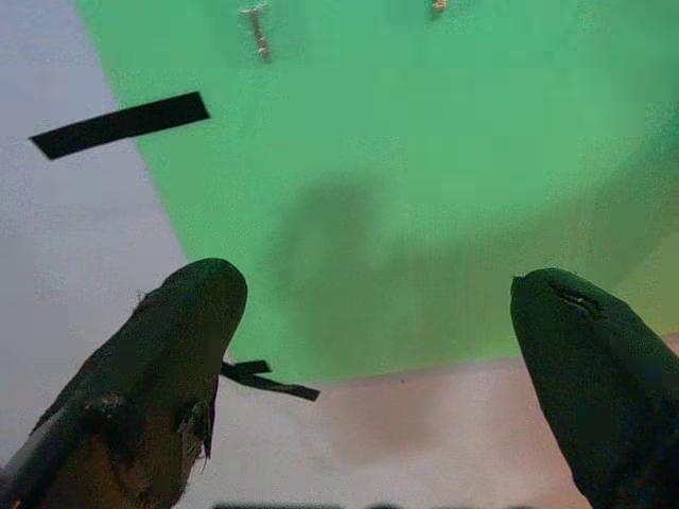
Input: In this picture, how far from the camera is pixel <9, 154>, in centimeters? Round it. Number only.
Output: 27
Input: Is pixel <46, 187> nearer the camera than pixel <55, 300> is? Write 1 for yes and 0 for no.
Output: 1
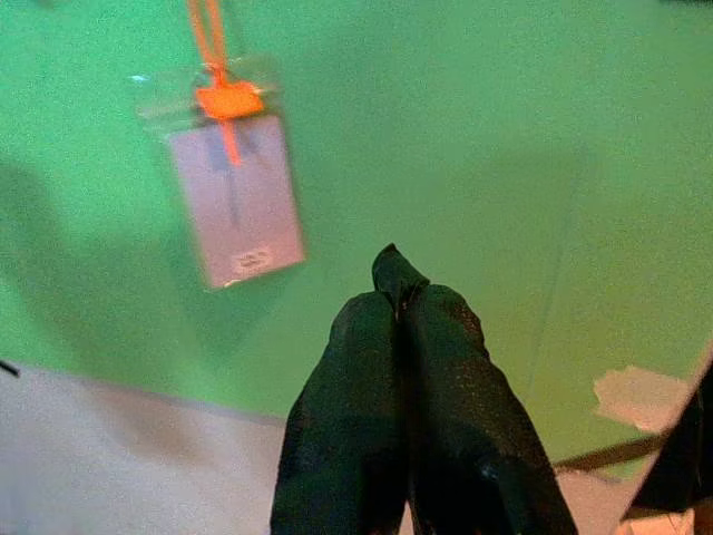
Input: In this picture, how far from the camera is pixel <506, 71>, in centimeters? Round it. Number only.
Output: 17
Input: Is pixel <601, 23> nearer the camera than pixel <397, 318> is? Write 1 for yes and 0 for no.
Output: 0
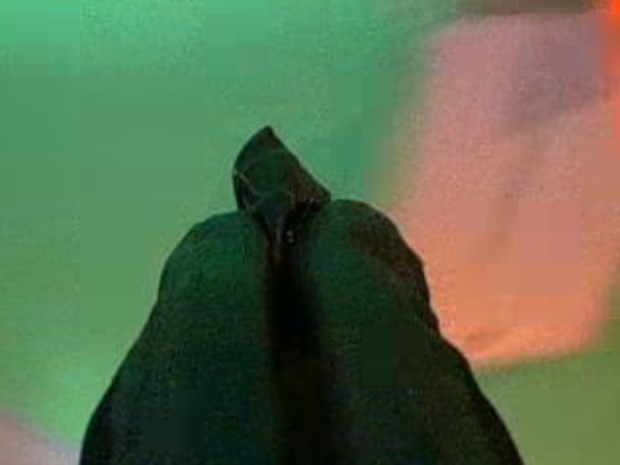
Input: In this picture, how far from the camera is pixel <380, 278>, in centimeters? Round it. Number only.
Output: 8
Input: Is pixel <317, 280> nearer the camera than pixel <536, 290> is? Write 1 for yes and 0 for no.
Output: 1
